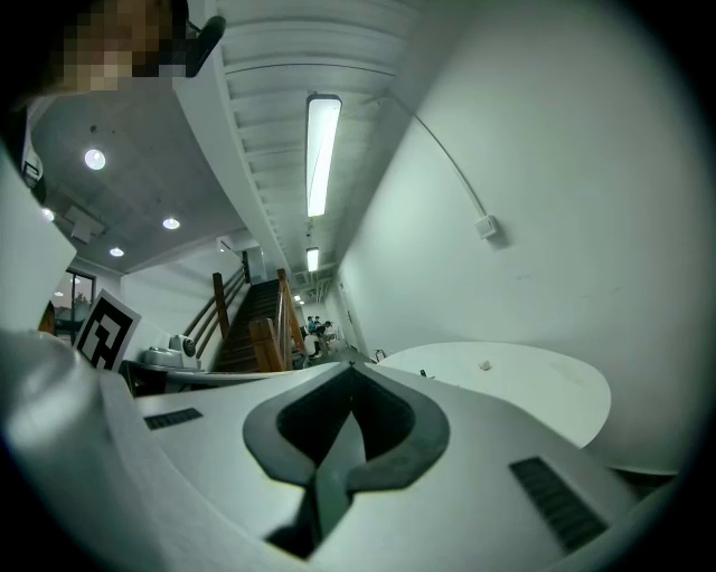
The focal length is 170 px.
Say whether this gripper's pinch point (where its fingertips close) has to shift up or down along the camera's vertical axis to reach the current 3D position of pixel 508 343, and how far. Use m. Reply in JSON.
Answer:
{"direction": "down", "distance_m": 0.261}

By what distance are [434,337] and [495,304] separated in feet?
2.118

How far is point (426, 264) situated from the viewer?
117.9cm

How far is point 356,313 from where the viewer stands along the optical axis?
11.583 feet

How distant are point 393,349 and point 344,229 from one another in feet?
6.871

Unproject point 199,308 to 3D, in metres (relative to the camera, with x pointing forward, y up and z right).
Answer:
(2.271, -0.465, -2.655)

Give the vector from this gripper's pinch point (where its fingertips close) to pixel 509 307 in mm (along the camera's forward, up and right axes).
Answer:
(539, -73, 748)

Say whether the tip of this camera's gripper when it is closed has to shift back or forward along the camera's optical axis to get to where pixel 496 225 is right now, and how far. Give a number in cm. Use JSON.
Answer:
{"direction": "forward", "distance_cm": 51.6}

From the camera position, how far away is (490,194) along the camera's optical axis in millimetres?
606

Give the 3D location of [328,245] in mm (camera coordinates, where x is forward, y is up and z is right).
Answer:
(3535, 780, -577)

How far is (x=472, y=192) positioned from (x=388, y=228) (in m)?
0.906

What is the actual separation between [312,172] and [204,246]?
371.0 cm

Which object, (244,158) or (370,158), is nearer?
(244,158)

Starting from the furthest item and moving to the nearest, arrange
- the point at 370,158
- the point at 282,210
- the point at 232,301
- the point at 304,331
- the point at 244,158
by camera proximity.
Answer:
the point at 304,331
the point at 232,301
the point at 282,210
the point at 370,158
the point at 244,158

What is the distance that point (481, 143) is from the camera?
1.769 ft

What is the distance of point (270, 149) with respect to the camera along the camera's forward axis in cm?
115.1

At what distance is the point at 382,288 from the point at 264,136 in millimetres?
1928

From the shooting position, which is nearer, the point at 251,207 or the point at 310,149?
the point at 310,149

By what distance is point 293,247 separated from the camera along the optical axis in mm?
3126

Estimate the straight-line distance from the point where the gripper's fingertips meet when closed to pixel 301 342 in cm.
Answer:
343.5

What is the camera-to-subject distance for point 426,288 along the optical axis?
1.244m

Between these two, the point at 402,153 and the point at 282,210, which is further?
the point at 282,210

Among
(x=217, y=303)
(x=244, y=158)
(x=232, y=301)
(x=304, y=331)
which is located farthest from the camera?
(x=304, y=331)

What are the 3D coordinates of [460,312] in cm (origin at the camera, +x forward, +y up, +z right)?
(96.7, -19.4, 66.5)

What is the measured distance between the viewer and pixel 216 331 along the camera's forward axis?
255.0 cm

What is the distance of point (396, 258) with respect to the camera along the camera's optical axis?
1.554 m

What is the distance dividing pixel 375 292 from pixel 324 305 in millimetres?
3157
